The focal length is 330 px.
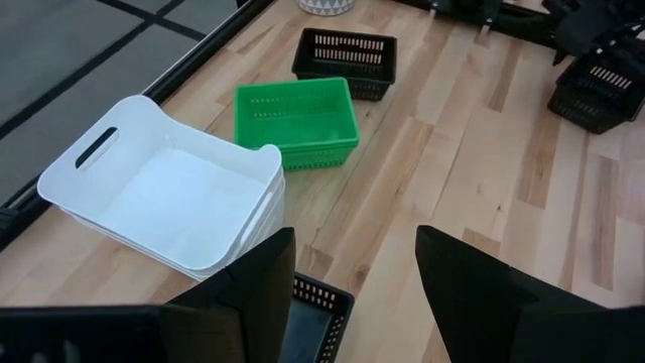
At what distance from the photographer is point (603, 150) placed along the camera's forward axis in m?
0.488

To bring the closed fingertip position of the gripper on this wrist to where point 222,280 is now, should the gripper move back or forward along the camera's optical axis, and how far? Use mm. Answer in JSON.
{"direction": "back", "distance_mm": 41}

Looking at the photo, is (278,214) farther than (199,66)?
No

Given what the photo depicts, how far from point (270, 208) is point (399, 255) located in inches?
6.71

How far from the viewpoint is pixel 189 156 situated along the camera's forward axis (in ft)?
1.320

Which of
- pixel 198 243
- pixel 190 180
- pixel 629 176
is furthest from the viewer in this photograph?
pixel 629 176

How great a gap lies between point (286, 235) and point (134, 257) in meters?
0.368

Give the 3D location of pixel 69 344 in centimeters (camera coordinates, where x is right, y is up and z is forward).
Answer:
(-2.9, -1.8, 3.6)

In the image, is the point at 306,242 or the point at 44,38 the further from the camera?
the point at 44,38

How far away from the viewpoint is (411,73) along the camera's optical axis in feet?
1.853

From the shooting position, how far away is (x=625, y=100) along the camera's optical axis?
469 millimetres

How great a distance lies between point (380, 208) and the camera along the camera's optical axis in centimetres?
42.9

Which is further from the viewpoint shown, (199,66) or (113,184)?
(199,66)

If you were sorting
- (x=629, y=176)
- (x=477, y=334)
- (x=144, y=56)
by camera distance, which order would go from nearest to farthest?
(x=477, y=334), (x=629, y=176), (x=144, y=56)

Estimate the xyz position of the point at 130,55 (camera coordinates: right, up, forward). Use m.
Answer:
(-1.057, 0.698, 1.751)

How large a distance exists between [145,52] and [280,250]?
2.073 metres

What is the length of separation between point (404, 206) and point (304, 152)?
0.149 m

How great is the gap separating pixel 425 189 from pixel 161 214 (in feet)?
1.093

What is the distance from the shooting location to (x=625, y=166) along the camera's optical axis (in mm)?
473

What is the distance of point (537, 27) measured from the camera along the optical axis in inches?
23.77

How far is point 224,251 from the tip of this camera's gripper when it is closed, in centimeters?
18.5

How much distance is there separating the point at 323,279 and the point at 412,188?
0.175 meters

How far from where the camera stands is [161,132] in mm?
387

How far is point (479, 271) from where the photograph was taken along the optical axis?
7.1 cm

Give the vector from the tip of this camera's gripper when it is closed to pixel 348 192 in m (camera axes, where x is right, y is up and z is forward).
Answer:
(0.020, 0.009, 0.331)

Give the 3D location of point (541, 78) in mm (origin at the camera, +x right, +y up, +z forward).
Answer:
(379, 187, 567)

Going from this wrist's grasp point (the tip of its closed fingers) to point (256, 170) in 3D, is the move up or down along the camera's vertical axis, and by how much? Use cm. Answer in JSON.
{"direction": "up", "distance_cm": 3.5}
